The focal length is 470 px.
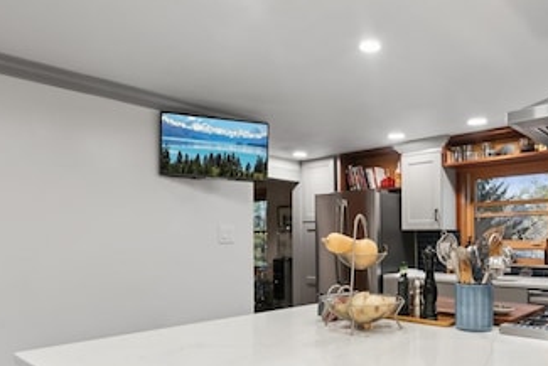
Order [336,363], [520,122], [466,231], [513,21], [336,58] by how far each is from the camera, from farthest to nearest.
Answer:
[466,231] > [336,58] > [513,21] > [520,122] > [336,363]

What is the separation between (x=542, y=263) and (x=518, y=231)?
40 cm

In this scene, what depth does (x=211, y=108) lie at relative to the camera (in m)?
3.78

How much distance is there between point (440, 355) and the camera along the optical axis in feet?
4.25

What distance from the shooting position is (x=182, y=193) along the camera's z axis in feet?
11.8

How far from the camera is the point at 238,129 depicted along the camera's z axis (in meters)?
3.75

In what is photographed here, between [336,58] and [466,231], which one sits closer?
[336,58]

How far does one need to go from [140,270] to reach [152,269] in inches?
3.3

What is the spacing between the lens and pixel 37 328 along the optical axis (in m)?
2.89

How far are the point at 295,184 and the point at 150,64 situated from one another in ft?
10.2

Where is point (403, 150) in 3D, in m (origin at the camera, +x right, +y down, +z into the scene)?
(1.36, -0.33, 4.78)

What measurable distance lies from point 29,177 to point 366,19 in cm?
207

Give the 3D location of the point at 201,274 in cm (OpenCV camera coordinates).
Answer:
(-52, 69, 363)

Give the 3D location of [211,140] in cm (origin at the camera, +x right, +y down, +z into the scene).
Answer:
(-42, -29, 363)

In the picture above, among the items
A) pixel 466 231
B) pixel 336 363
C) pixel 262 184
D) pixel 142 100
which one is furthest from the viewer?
pixel 262 184

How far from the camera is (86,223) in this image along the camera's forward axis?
10.3ft

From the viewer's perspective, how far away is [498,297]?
141 inches

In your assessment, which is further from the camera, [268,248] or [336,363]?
[268,248]

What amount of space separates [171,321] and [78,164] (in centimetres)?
121

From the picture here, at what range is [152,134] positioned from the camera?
11.4ft

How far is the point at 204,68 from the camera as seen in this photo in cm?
293

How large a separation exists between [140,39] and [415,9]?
136 centimetres

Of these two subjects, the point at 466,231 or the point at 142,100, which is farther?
the point at 466,231
